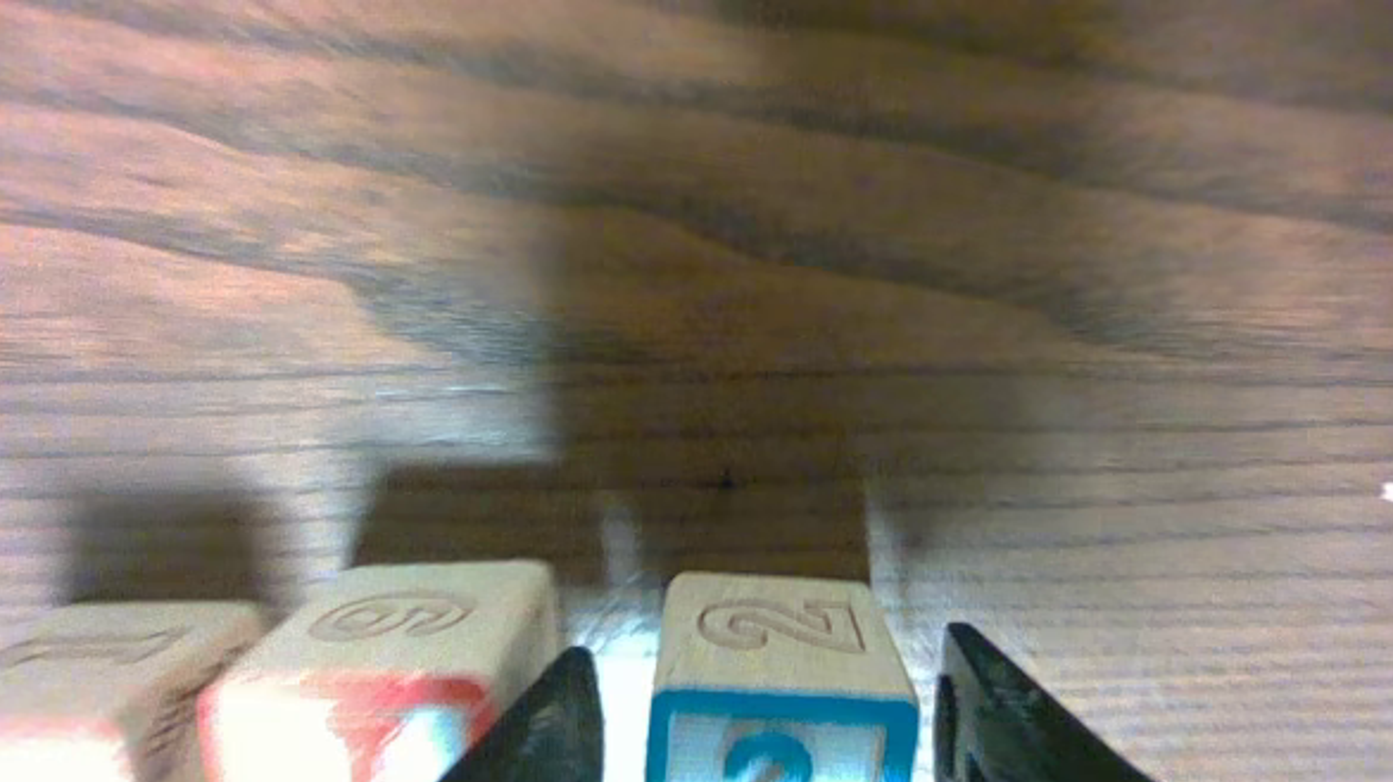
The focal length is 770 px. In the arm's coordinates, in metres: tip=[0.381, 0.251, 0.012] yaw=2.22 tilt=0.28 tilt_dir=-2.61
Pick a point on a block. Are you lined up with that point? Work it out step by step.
Block: pixel (785, 711)
Going straight down, the gripper lands at: (746, 707)
Gap right in the picture ≈ 0.003 m
Gap up in the picture ≈ 0.006 m
Picture right, in the arm's axes = (cos(yaw), sin(yaw)) = (cos(2.22), sin(2.22)) = (-0.605, 0.797)
Picture up, in the arm's axes = (-sin(yaw), cos(yaw)) = (-0.797, -0.605)
Move = gap right × picture right + gap up × picture up = 0.003 × (-0.605, 0.797) + 0.006 × (-0.797, -0.605) = (-0.007, -0.001) m
Goal = tip + move = (0.381, 0.251) + (-0.007, -0.001) = (0.374, 0.250) m
Distance to move = √((-0.007)² + (-0.001)²) = 0.007 m
Lined up (within 0.02 m)? 0.007 < 0.02, so yes
